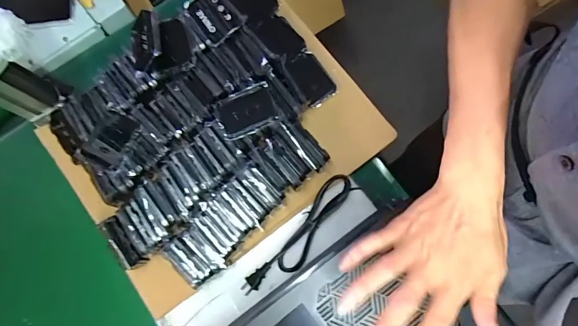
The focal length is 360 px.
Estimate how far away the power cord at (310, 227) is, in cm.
57.3
